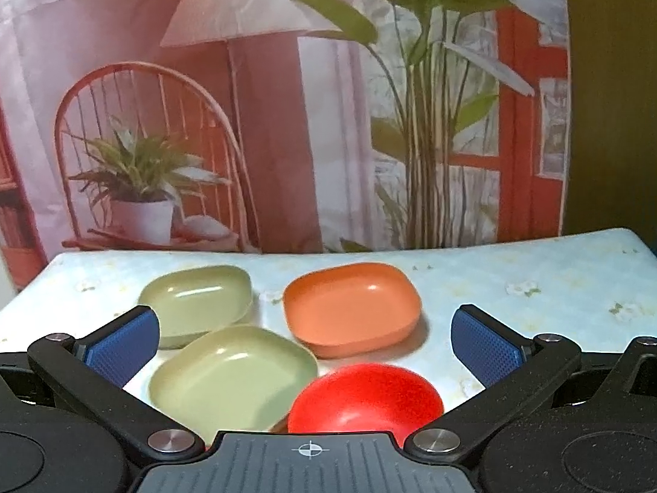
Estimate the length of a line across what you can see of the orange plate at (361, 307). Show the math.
Actual size: about 15.1 cm
Edges: (287, 323), (418, 295)
Size in pixels = sqrt((418 - 287)^2 + (323 - 295)^2) = 134 px
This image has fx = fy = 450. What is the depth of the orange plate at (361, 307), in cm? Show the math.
Distance = focal length * actual size / size in pixels = 450 * 15.1 / 134 = 50.7 cm
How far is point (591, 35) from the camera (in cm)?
52.5
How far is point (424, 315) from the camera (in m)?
0.494
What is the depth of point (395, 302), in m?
0.513
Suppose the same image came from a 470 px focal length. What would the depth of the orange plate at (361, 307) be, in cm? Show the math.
Distance = focal length * actual size / size in pixels = 470 * 15.1 / 134 = 53.0 cm
